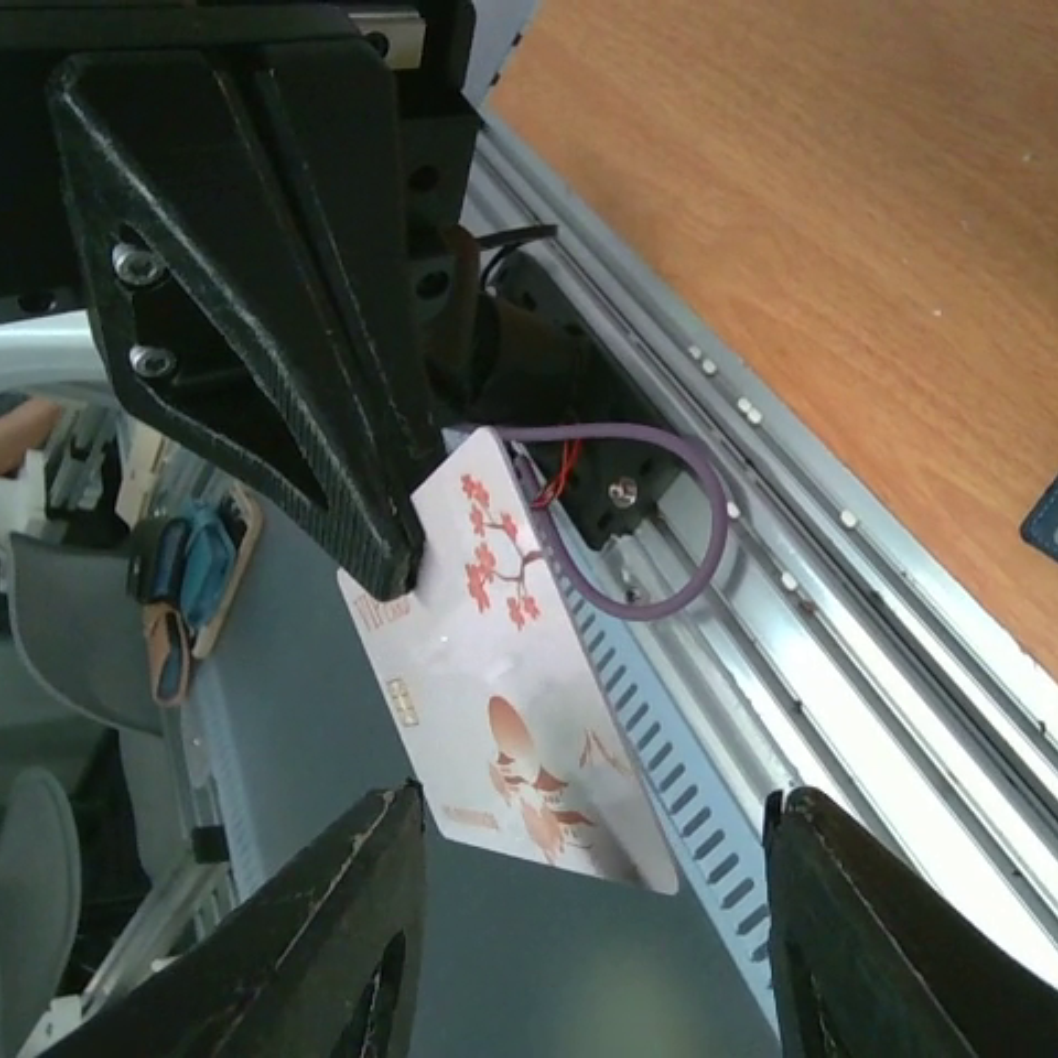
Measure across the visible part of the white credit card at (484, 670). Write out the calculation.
Actual span ≈ 5.3 cm
Endpoints: (412, 496), (567, 869)
Apparent span = √((567 - 412)² + (869 - 496)²) = 404 px
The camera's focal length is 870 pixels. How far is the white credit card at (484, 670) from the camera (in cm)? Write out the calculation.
Depth = focal length · actual span / apparent span = 870 · 5.3 / 404 = 11.4 cm
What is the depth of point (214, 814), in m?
0.70
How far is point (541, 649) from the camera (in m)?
0.10
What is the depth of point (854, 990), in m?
0.07
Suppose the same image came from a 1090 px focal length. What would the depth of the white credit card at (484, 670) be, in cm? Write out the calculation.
Depth = focal length · actual span / apparent span = 1090 · 5.3 / 404 = 14.3 cm
